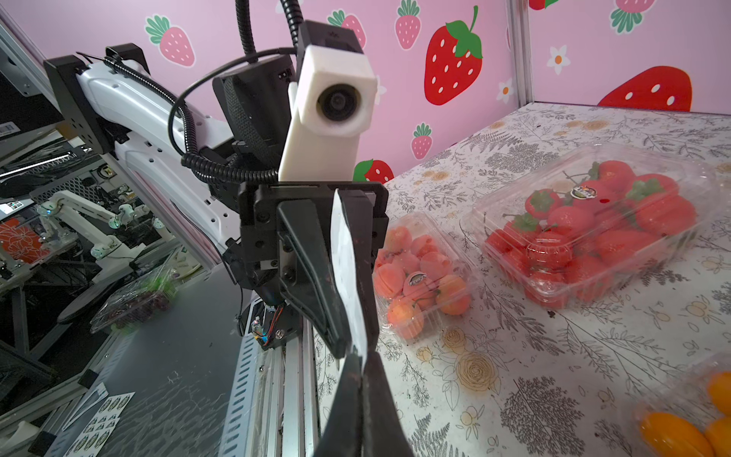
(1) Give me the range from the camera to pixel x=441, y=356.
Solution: 29.9cm.
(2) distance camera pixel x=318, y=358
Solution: 36.7cm.
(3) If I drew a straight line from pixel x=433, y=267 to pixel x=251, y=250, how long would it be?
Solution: 22.7cm.
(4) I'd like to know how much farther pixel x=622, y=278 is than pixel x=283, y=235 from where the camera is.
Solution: 10.7cm.
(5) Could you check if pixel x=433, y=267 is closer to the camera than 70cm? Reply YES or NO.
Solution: YES.
